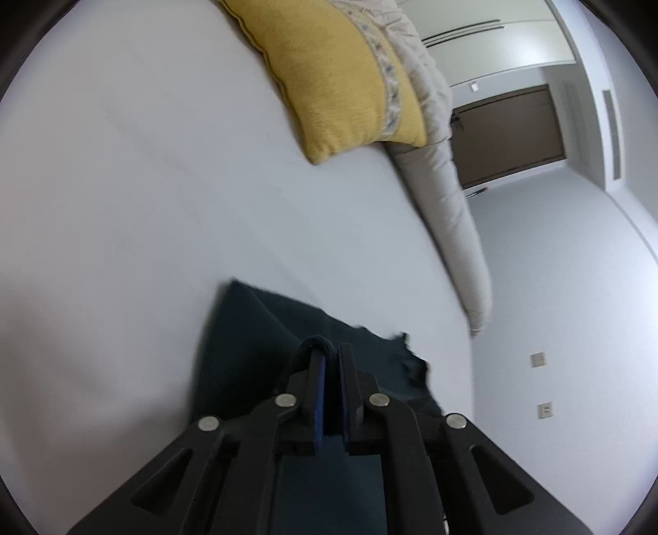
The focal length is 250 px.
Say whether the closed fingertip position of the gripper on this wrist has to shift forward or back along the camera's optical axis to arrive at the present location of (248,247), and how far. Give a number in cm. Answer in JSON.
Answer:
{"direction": "forward", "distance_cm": 3.9}

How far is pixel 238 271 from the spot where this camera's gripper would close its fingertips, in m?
0.08

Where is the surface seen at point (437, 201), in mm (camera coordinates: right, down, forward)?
(282, -212, 581)

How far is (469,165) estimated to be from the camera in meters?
2.08

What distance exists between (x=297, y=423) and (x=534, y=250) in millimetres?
2152

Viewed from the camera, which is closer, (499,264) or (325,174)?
(325,174)

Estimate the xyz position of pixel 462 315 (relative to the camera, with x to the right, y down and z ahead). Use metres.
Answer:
(0.483, 0.117, 0.807)

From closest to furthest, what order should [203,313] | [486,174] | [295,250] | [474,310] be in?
[203,313]
[295,250]
[474,310]
[486,174]

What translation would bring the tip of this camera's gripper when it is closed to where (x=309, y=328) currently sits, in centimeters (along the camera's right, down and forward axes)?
(-1.3, -0.2, 5.0)

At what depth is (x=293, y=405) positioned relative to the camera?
0.244 feet

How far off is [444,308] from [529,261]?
150.3 centimetres

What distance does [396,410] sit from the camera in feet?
0.23

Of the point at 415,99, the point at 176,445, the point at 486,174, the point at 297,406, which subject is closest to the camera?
the point at 176,445

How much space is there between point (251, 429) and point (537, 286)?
1.94m

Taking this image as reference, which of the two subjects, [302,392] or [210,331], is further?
[210,331]

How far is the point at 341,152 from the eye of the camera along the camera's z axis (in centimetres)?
29.5

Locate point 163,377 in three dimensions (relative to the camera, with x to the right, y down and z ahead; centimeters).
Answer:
(-8.2, 4.7, 10.0)

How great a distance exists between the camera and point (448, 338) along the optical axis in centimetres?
56.9

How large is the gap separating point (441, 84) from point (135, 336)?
3.094 ft

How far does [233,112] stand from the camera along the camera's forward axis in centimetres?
18.2

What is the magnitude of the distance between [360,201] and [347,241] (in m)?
0.10

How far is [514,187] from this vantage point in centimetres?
193.1

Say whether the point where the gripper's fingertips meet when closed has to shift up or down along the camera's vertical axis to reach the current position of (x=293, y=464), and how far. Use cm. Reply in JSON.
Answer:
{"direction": "down", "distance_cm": 8.2}

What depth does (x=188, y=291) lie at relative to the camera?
0.13 m

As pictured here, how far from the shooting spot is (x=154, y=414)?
0.09m

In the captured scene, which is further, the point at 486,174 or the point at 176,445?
the point at 486,174

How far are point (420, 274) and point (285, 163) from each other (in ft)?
1.22
